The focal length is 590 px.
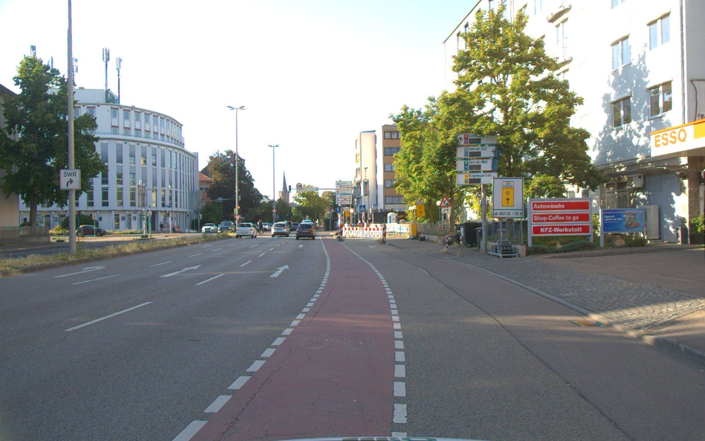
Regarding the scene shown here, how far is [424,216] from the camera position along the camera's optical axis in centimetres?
5482

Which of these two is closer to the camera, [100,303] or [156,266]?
[100,303]

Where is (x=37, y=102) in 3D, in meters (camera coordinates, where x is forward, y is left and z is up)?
(50.39, 27.28, 9.25)

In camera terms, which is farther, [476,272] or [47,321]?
[476,272]

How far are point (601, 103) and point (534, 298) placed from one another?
70.6 ft

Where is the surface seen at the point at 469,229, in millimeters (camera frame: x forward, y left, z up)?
(32596, -6108, -635)

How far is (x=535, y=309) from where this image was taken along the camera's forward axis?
10.6m

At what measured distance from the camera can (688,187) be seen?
78.9 ft

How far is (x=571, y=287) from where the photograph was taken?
13.3 metres

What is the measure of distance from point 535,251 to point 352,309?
1490 cm

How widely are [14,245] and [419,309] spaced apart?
4524 centimetres

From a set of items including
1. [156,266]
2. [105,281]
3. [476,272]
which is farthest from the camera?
[156,266]

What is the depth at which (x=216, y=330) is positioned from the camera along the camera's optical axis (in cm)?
853

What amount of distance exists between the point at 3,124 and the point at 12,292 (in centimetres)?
4759

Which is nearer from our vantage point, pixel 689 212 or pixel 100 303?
pixel 100 303

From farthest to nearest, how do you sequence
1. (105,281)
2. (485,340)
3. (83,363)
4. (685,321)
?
(105,281)
(685,321)
(485,340)
(83,363)

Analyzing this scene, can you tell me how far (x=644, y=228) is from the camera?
86.0 ft

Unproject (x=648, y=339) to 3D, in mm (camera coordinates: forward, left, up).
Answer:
(8058, -3948, -1590)

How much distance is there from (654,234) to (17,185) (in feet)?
157

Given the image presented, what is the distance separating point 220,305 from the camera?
35.9ft

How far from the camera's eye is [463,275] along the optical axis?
17.1m

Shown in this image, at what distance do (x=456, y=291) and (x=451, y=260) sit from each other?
10.3 metres

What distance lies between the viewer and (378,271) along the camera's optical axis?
18643 millimetres
